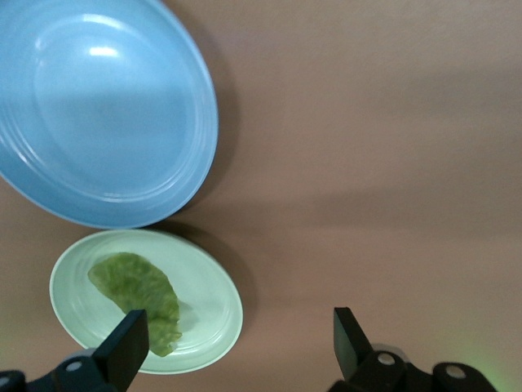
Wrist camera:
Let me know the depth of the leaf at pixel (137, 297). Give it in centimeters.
32 cm.
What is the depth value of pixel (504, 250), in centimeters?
30 cm.
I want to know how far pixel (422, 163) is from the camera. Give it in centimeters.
27 cm.
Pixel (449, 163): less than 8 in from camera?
No.
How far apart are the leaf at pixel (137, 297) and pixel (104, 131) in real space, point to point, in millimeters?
167 mm.
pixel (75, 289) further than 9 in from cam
Yes.
